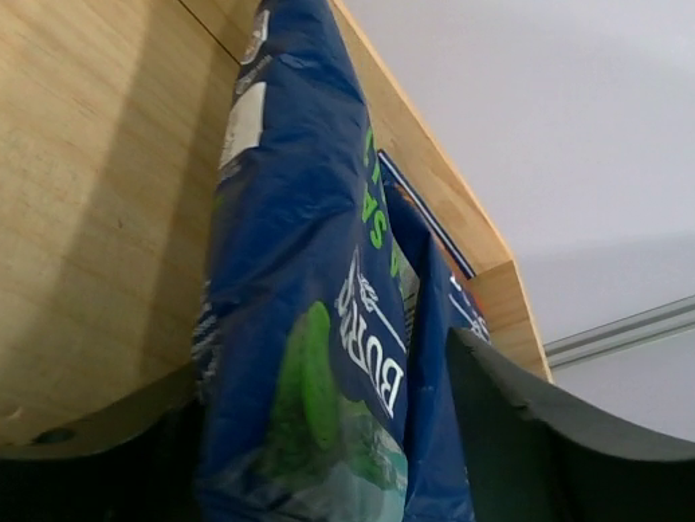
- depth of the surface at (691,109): 16.9 inches
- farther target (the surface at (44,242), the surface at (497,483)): The surface at (44,242)
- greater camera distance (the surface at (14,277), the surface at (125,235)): The surface at (125,235)
